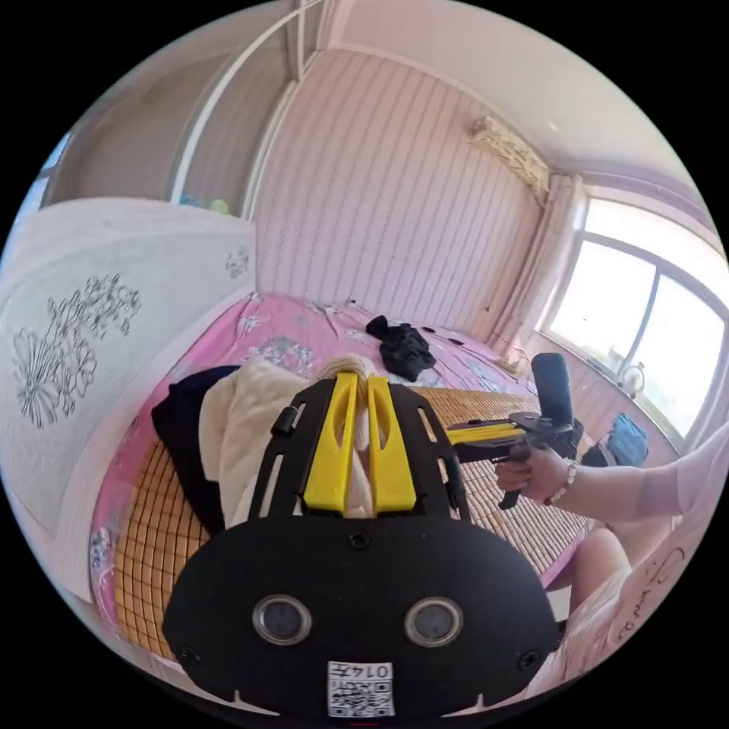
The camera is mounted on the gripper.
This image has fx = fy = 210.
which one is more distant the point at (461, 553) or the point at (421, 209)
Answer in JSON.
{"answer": "point at (421, 209)"}
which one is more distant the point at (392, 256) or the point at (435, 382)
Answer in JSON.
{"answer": "point at (392, 256)"}
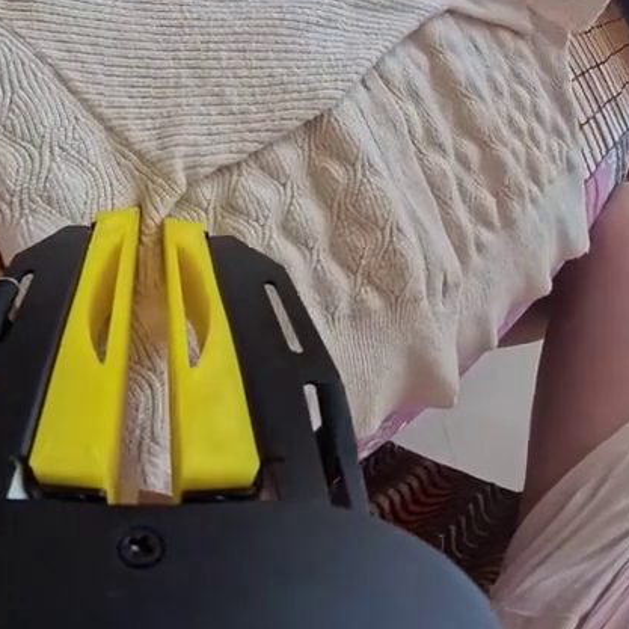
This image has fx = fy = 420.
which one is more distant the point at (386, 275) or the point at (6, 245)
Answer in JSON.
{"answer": "point at (386, 275)"}
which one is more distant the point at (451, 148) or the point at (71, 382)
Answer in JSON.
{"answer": "point at (451, 148)"}
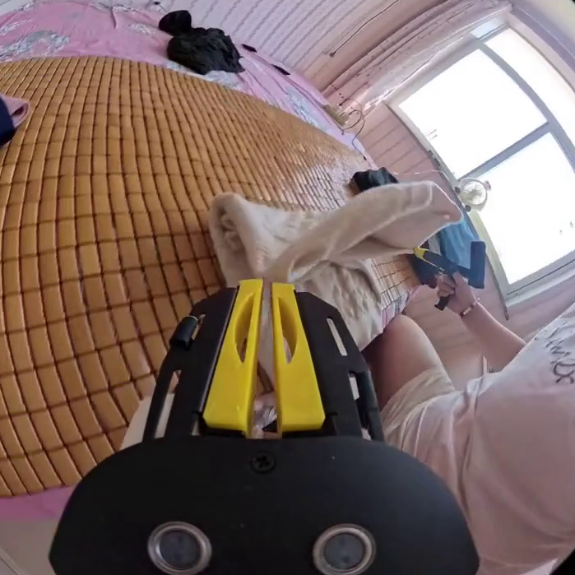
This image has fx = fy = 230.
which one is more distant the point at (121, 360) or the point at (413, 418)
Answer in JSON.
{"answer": "point at (413, 418)"}
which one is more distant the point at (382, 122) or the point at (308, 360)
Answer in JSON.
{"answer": "point at (382, 122)"}
